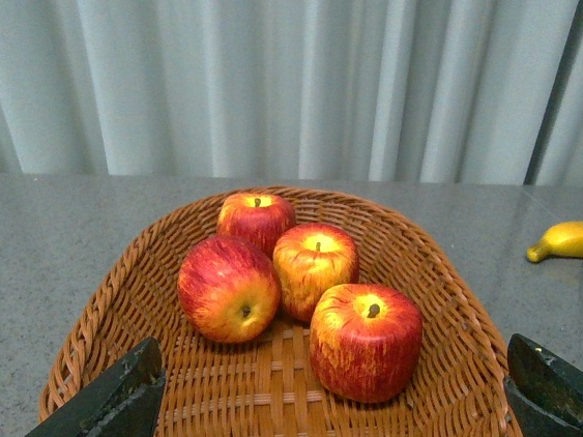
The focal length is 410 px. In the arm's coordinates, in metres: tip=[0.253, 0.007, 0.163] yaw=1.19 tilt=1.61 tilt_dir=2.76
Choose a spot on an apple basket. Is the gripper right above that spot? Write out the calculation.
Apple basket: at (250, 427)
Spot straight below the gripper: below the image
Error right in the image: about -0.029 m
Error up in the image: about 0.089 m
Image right, in the arm's axes = (cos(yaw), sin(yaw)) = (cos(1.19), sin(1.19)) = (0.372, 0.928)
Image up, in the arm's axes = (-sin(yaw), cos(yaw)) = (-0.928, 0.372)
Move = error right * image right + error up * image up = -0.029 * (0.372, 0.928) + 0.089 * (-0.928, 0.372) = (-0.093, 0.006) m
New position = tip + move = (0.253, 0.007) + (-0.093, 0.006) = (0.160, 0.013) m
Length of the move = sqrt((-0.093)^2 + 0.006^2) = 0.093 m
Lined up (within 0.02 m)? 0.093 >= 0.02, so no
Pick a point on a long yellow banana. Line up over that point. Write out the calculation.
Long yellow banana: at (574, 238)
Spot straight below the gripper: below the image
Error right in the image: about 0.293 m
Error up in the image: about 0.306 m
Image right, in the arm's axes = (cos(yaw), sin(yaw)) = (cos(1.19), sin(1.19)) = (0.372, 0.928)
Image up, in the arm's axes = (-sin(yaw), cos(yaw)) = (-0.928, 0.372)
Move = error right * image right + error up * image up = 0.293 * (0.372, 0.928) + 0.306 * (-0.928, 0.372) = (-0.175, 0.386) m
New position = tip + move = (0.253, 0.007) + (-0.175, 0.386) = (0.078, 0.393) m
Length of the move = sqrt((-0.175)^2 + 0.386^2) = 0.424 m
Lined up already (within 0.02 m)? 0.424 >= 0.02, so no
